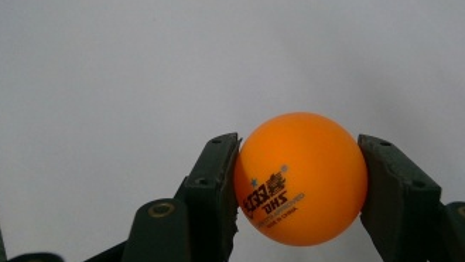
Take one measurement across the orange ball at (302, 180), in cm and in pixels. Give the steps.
True size ~ 3.3 cm
Endpoints: (254, 132), (347, 226)
Apparent size = sqrt((347 - 254)**2 + (226 - 132)**2) = 132 px
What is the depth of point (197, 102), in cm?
19.0
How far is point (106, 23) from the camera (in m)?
0.21
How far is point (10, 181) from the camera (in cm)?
18.3
